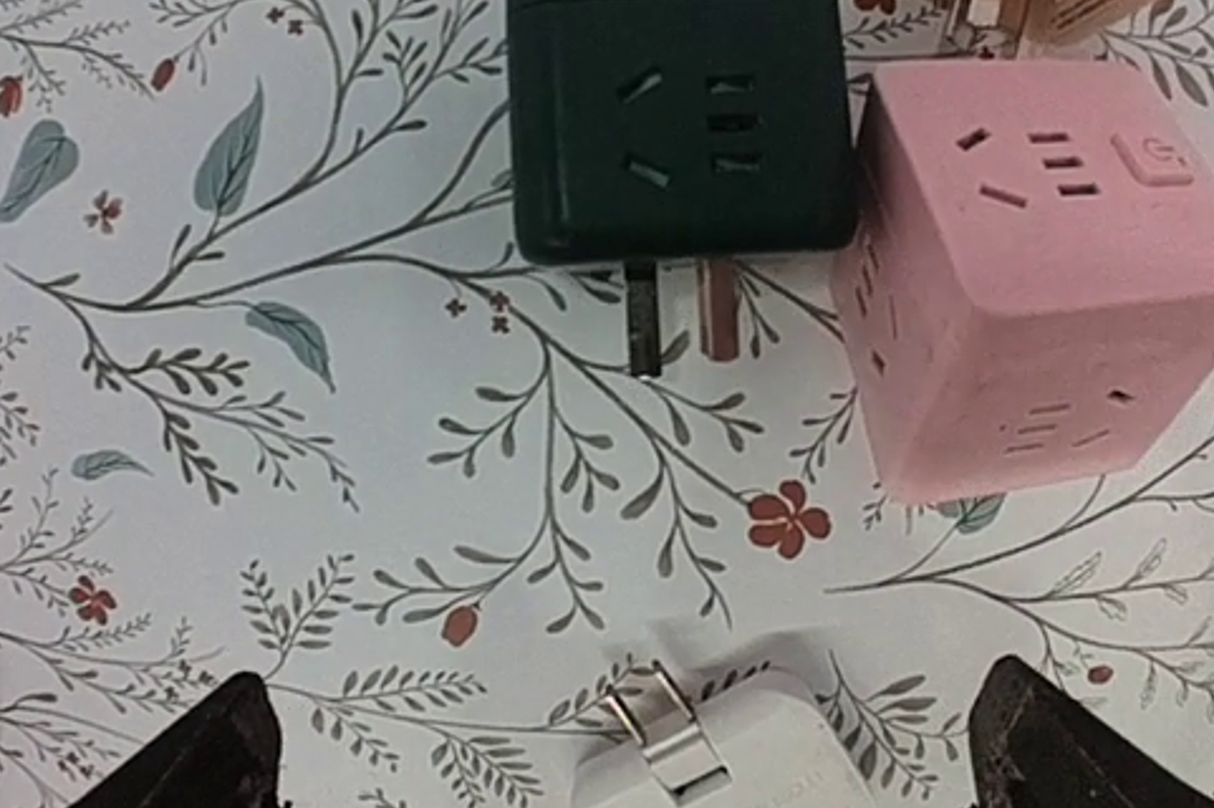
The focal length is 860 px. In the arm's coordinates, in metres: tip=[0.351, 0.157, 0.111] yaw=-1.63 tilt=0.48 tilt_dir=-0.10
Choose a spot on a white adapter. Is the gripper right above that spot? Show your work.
White adapter: pixel (730, 796)
Where the gripper would land: (613, 534)
Offset right in the image ~ 0.026 m
Offset up in the image ~ -0.062 m
Image right, in the arm's axes = (cos(yaw), sin(yaw)) = (cos(-1.63), sin(-1.63)) = (-0.059, -0.998)
Image up, in the arm's axes = (-sin(yaw), cos(yaw)) = (0.998, -0.059)
Move = offset right * image right + offset up * image up = 0.026 * (-0.059, -0.998) + (-0.062) * (0.998, -0.059) = (-0.063, -0.022) m
New position = tip + move = (0.351, 0.157) + (-0.063, -0.022) = (0.288, 0.135) m
Distance to move = sqrt((-0.063)**2 + (-0.022)**2) = 0.067 m
Lined up (within 0.02 m)? 0.067 >= 0.02, so no
